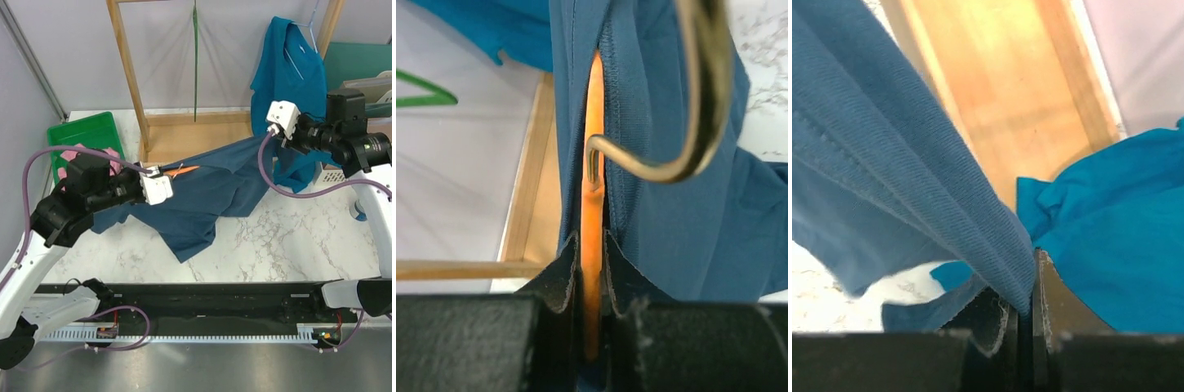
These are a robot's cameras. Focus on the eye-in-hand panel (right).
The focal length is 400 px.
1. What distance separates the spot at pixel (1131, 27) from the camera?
about 0.569 m
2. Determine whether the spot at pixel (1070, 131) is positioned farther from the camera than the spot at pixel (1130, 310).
yes
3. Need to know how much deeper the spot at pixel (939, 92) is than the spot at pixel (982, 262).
about 0.345 m
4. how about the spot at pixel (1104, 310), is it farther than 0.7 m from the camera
no
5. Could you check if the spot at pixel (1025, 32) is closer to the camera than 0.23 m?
no
